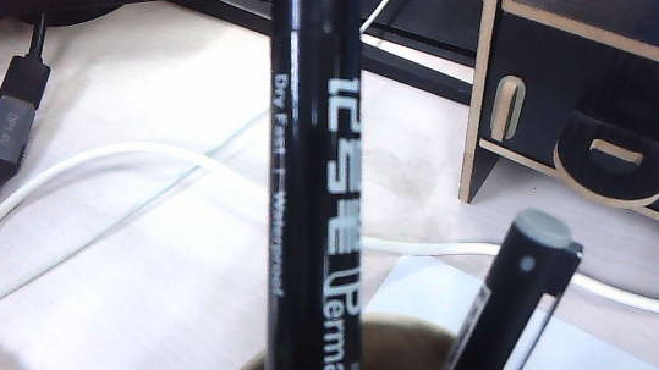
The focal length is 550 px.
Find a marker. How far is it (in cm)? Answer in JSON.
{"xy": [312, 200], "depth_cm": 9.1}
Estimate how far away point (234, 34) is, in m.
0.362
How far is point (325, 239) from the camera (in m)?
0.091
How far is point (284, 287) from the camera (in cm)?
9.2
